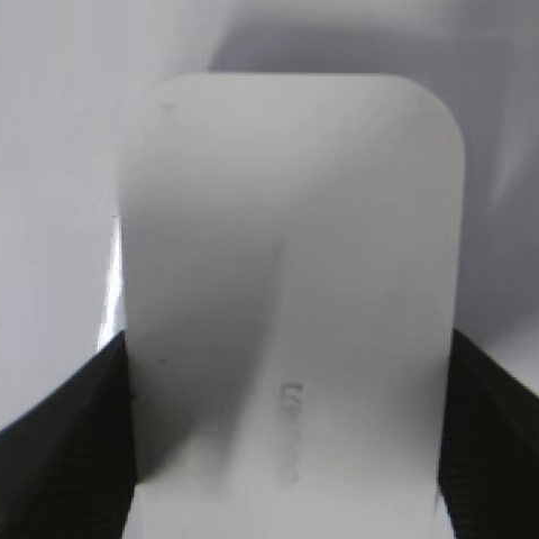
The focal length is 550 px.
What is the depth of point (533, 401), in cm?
8.6
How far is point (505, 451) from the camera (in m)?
0.08
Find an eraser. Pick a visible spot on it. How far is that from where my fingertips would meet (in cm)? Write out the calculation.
Where the fingertips would meet: pixel (286, 364), depth ≈ 12.1 cm
Eraser: pixel (290, 292), depth ≈ 9.6 cm
Forward = object depth - fingertip depth = 9.6 - 12.1 = -2.5 cm
Right of the fingertips ≈ 0.1 cm
Down from the fingertips ≈ -1.8 cm
Total distance = sqrt(forward^2 + right^2 + down^2) = sqrt((-2.5)^2 + 0.1^2 + (-1.8)^2) = 3.1 cm
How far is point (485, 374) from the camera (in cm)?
9.4
